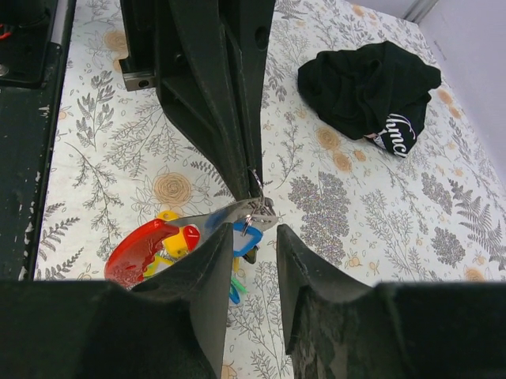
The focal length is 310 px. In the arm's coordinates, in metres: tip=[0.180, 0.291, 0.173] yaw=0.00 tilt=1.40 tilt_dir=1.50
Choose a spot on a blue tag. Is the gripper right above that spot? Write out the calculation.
Blue tag: pixel (245, 242)
Going straight down, the gripper lands at: (194, 295)
Offset right in the picture ≈ 0.007 m
Offset up in the picture ≈ 0.008 m
Picture right, in the arm's axes = (cos(yaw), sin(yaw)) = (cos(0.00), sin(0.00)) = (1.000, 0.000)
Picture up, in the arm's axes = (-sin(yaw), cos(yaw)) = (0.000, 1.000)
Move = offset right × picture right + offset up × picture up = 0.007 × (1.000, 0.000) + 0.008 × (0.000, 1.000) = (0.007, 0.008) m
New position = tip + move = (0.180, 0.291) + (0.007, 0.008) = (0.187, 0.299) m
Distance to move = √(0.007² + 0.008²) = 0.011 m
Lined up (within 0.02 m)? 0.011 < 0.02, so yes
